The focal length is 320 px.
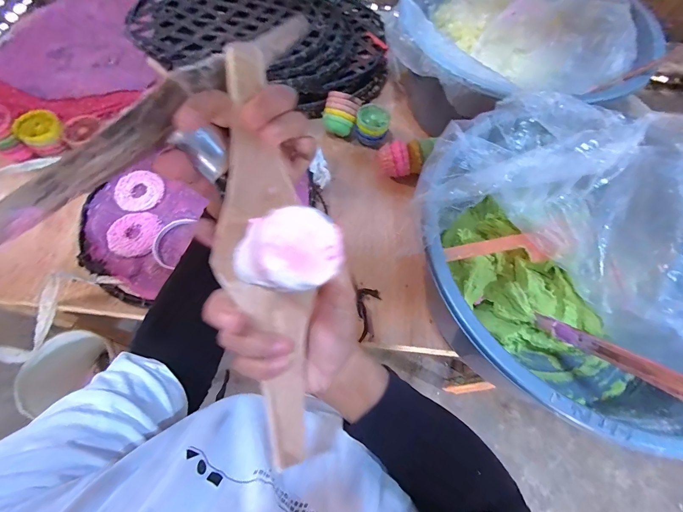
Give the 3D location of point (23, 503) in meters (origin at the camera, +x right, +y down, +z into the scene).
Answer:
(-0.179, 0.139, 0.180)

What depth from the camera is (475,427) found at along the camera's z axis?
1.238m

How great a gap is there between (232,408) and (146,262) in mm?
305

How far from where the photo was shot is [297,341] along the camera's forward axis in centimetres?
22.4

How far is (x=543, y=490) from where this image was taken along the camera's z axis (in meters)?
1.133

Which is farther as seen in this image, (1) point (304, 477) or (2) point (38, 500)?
(1) point (304, 477)

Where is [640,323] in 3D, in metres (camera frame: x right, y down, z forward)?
(0.371, 0.084, 0.396)

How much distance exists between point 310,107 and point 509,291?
474 millimetres

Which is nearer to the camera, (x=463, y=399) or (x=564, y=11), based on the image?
(x=564, y=11)

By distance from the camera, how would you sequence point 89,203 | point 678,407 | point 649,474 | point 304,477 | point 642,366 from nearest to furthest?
point 304,477
point 642,366
point 678,407
point 89,203
point 649,474

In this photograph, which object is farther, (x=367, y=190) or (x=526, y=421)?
(x=526, y=421)

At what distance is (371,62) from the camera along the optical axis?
0.639m

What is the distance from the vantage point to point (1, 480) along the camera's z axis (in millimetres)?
187

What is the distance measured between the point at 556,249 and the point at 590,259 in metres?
0.047

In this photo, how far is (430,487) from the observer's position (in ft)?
0.879

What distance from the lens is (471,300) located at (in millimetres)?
460

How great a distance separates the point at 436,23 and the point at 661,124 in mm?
392

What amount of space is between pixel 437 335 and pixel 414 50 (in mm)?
442

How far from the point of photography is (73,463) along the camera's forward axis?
211 millimetres

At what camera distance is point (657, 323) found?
383 mm

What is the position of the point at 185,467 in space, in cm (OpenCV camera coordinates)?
(-11.3, 15.3, 23.2)

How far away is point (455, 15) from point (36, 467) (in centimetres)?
79.6

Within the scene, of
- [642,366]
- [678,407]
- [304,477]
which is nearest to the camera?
[304,477]
